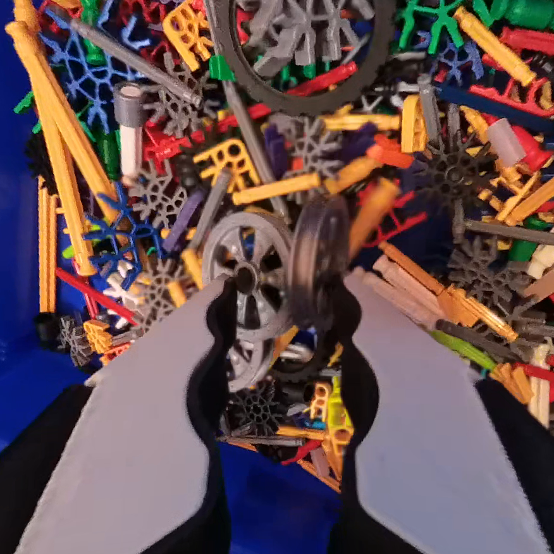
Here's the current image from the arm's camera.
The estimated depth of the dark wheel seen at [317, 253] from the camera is 12.7 centimeters.
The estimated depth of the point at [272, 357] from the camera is 15.2 centimeters.
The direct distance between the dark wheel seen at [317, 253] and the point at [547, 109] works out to 6.9 centimeters.
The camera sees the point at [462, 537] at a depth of 6.3 centimeters.
